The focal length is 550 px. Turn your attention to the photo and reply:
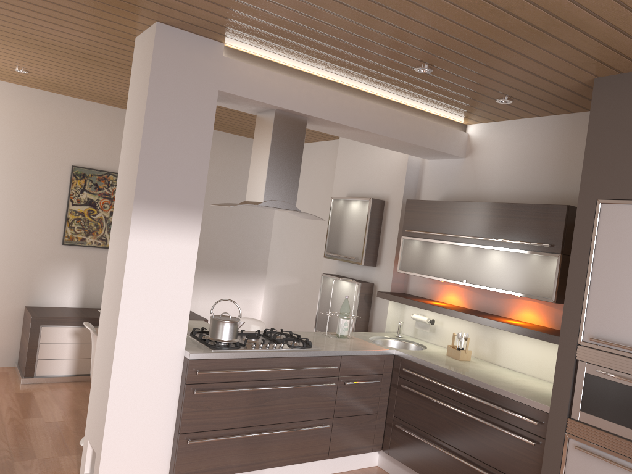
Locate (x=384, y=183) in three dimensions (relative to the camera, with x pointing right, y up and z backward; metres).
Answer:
(0.62, 0.48, -4.94)

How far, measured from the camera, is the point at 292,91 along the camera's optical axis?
136 inches

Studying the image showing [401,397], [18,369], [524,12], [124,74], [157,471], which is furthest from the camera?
[18,369]

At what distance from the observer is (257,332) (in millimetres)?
3934

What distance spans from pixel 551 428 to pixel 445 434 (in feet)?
2.62

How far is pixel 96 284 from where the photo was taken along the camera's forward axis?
5706 millimetres

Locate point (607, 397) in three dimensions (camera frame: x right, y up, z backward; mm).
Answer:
(1443, -793, -2709)

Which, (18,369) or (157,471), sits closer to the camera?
(157,471)

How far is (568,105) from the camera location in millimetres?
3510

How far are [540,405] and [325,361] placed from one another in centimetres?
135

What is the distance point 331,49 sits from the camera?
302 cm

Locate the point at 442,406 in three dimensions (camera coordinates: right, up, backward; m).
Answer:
(0.83, -1.12, -3.61)

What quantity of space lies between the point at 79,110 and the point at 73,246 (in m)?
1.37

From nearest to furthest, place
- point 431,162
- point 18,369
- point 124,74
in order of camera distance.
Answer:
point 124,74
point 431,162
point 18,369

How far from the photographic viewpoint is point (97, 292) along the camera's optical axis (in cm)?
572

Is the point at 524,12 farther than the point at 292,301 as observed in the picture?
No

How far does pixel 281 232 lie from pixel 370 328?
7.03ft

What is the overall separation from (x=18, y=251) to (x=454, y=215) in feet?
13.4

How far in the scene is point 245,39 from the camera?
3057mm

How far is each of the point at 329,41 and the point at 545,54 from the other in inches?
42.8

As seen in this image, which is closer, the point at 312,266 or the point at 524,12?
the point at 524,12

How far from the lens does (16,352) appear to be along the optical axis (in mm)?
5337

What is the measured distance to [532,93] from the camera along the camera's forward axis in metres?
3.35
